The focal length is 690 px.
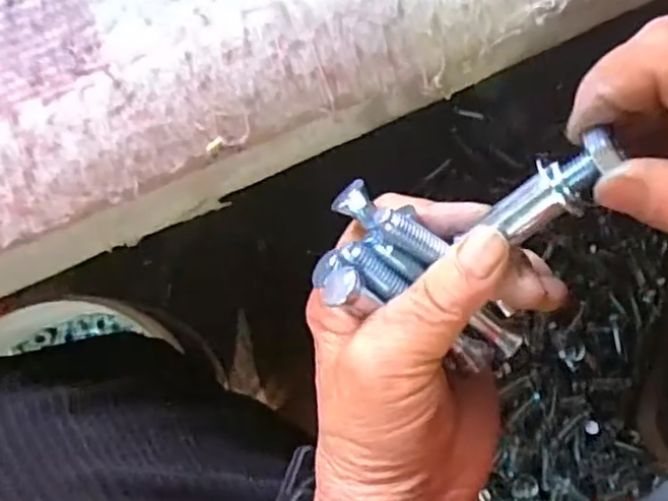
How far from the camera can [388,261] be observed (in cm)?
21.9

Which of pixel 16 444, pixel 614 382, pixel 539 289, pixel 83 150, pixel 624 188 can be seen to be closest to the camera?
pixel 624 188

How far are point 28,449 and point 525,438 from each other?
1.395 feet

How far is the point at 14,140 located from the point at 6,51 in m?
0.040

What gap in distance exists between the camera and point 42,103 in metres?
0.256

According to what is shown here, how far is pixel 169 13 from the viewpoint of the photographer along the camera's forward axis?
0.264m

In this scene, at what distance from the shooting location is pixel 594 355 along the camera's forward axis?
0.636m

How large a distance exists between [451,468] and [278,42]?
16.3cm

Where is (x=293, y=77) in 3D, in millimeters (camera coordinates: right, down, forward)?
(-14, -63, 254)

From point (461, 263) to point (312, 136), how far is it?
100 millimetres

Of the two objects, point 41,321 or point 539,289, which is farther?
point 41,321

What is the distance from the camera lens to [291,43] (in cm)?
25.4

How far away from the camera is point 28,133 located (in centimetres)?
25.4

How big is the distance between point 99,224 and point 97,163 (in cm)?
3.2

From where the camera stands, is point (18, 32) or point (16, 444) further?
point (16, 444)

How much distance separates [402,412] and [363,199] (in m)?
0.071

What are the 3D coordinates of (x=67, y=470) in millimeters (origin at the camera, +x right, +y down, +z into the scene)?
(-135, 113, 371)

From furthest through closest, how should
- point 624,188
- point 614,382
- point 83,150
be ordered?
1. point 614,382
2. point 83,150
3. point 624,188

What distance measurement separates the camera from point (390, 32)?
0.255m

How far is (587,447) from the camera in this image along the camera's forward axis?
614mm

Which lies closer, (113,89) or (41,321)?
(113,89)

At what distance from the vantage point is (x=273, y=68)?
0.253m

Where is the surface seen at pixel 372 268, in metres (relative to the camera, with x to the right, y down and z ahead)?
(0.013, 0.006, 0.218)
